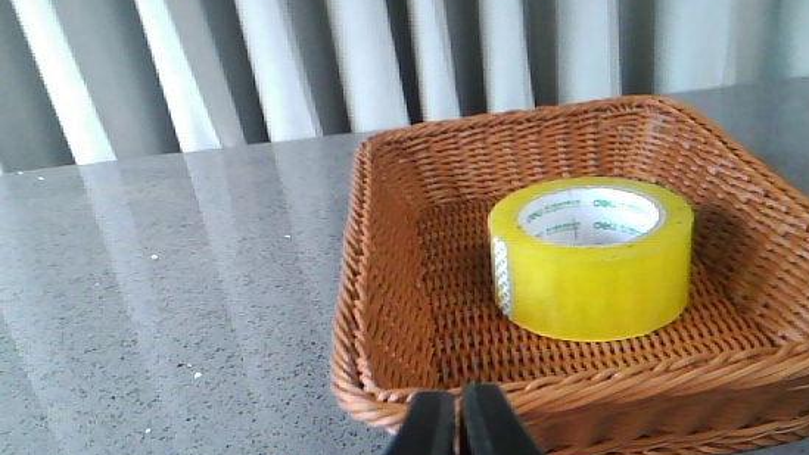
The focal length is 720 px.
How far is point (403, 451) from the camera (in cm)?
9.1
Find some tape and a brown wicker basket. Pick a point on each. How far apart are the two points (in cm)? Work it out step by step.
Tape: at (591, 252), depth ≈ 35.6 cm
Brown wicker basket: at (800, 311), depth ≈ 34.6 cm
Difference in the image plane ≈ 10.1 cm
Depth difference = 35.6 − 34.6 = 1.0 cm
Total distance = √(difference in the image plane² + depth difference²) = √(10.1² + 1.0²) = 10.1 cm
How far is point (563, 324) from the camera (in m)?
0.370
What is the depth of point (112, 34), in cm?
71.2
